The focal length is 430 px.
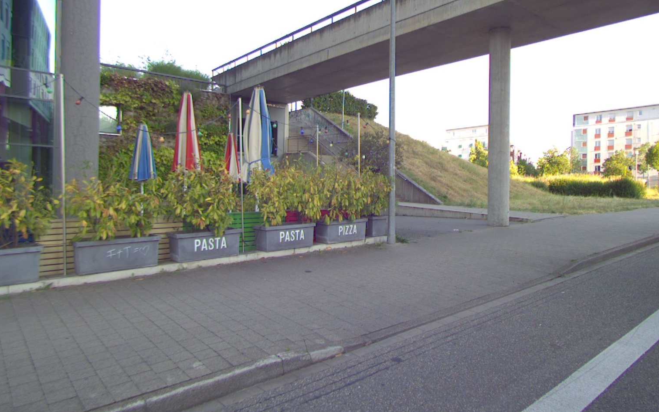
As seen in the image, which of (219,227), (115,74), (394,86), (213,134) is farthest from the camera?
(213,134)

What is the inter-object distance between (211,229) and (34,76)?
939cm

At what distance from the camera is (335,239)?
830 cm

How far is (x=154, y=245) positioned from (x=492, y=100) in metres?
9.93

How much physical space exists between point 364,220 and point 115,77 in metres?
14.7

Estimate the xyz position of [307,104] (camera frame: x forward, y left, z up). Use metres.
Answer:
(27.80, 1.43, 6.30)

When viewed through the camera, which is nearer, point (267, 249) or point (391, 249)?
point (267, 249)

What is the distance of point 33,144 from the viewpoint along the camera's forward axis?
12576 millimetres

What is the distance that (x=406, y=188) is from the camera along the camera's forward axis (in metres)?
21.3

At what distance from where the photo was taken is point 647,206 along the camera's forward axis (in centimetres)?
1922

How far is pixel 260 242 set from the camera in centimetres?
764

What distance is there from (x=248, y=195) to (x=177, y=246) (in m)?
1.40

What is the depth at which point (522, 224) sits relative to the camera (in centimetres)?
1197

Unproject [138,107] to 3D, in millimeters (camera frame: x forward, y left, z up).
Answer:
(19007, 8303, 4137)

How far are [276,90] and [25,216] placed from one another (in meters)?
16.6

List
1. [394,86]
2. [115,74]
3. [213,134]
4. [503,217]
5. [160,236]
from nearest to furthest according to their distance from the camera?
1. [160,236]
2. [394,86]
3. [503,217]
4. [115,74]
5. [213,134]

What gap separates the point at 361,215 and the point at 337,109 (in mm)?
21065

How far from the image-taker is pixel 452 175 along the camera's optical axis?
25.0 metres

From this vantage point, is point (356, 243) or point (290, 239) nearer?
point (290, 239)

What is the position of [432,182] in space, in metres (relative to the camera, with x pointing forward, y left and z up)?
(22.16, -5.36, 1.21)

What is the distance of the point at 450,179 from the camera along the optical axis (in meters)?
24.0

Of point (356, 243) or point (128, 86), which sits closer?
point (356, 243)

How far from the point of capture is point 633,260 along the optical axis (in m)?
7.53
